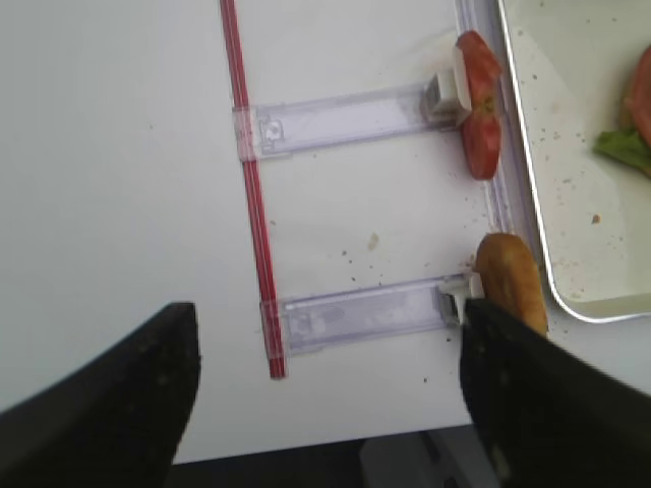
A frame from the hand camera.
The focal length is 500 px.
measured depth of the tray stand tomato slices at (481, 117): 300 millimeters
planar gripper move to the tray stand tomato slices at (481, 117): right 94 millimeters, then up 18 millimeters
